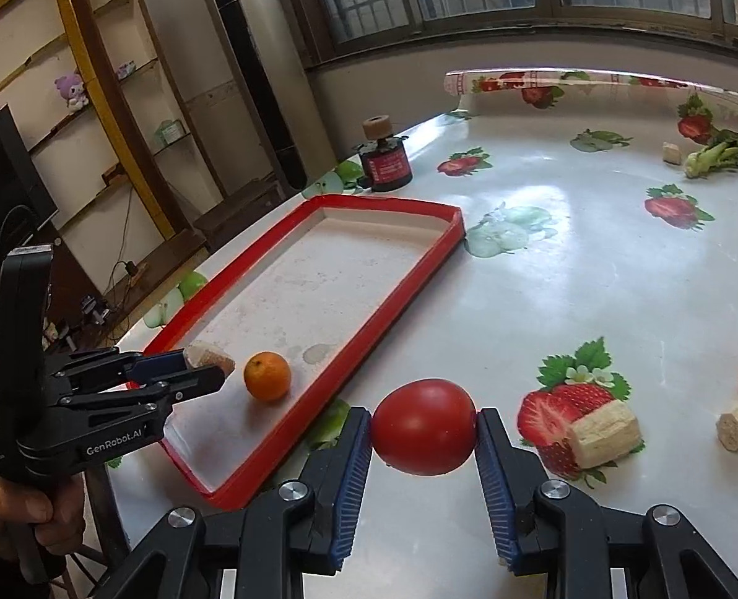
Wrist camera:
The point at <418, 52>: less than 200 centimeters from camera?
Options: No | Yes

Yes

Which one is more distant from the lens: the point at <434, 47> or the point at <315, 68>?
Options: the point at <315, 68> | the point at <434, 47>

the point at <315, 68>

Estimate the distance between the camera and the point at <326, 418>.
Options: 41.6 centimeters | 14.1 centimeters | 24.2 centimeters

24.2 centimeters

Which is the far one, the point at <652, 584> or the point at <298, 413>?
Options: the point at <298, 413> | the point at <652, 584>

the point at <298, 413>

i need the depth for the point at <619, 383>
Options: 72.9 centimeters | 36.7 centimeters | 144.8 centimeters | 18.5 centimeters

18.5 centimeters

